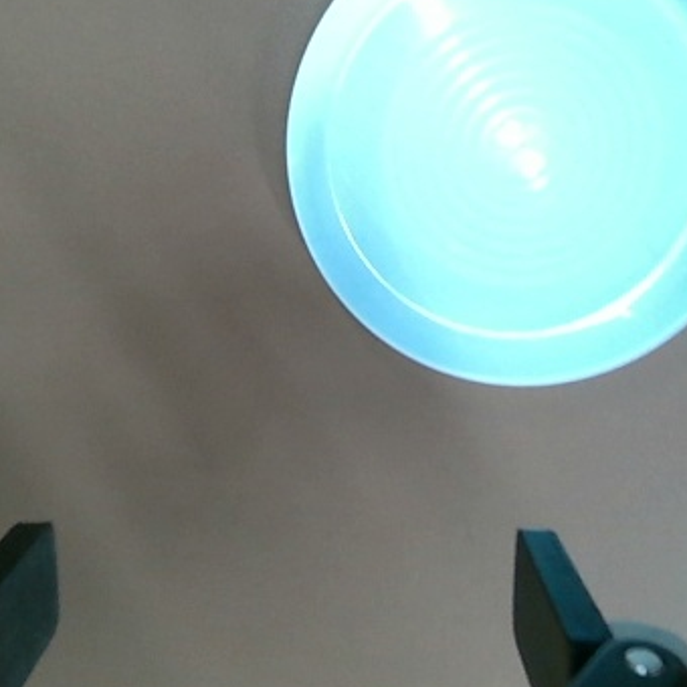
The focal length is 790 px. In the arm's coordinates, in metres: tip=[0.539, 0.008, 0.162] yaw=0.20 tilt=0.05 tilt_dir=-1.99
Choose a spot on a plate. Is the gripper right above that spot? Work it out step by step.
Plate: pixel (532, 140)
Spot straight below the gripper: (325, 345)
Gap right in the image ≈ 0.082 m
Gap up in the image ≈ 0.083 m
Image right, in the arm's axes = (cos(yaw), sin(yaw)) = (cos(0.20), sin(0.20)) = (0.980, 0.199)
Image up, in the arm's axes = (-sin(yaw), cos(yaw)) = (-0.199, 0.980)
Move = gap right * image right + gap up * image up = 0.082 * (0.980, 0.199) + 0.083 * (-0.199, 0.980) = (0.064, 0.098) m
Target = tip + move = (0.539, 0.008) + (0.064, 0.098) = (0.603, 0.106) m
Length of the move = sqrt(0.064^2 + 0.098^2) = 0.117 m
Lined up (within 0.02 m)? 0.117 >= 0.02, so no
